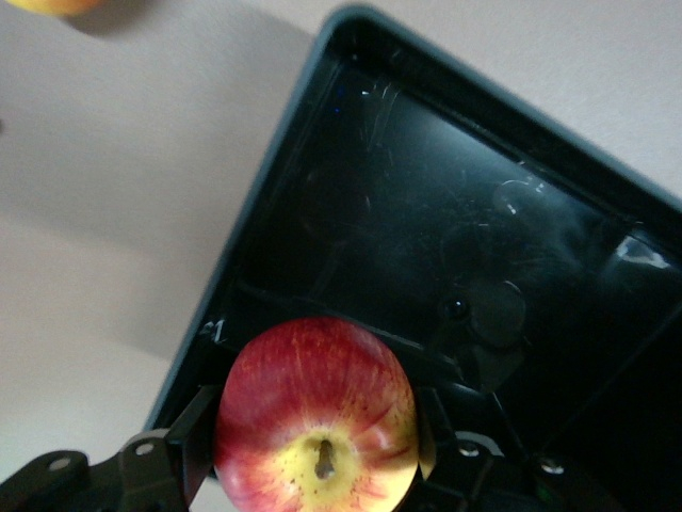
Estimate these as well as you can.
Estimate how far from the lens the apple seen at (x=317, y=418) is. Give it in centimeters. 13.0
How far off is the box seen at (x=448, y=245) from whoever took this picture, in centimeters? 27.7
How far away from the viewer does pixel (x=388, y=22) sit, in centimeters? 13.5
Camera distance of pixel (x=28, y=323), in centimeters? 30.1
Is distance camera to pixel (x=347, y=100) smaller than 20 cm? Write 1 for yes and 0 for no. 0
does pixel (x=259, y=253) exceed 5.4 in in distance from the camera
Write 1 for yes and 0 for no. 1
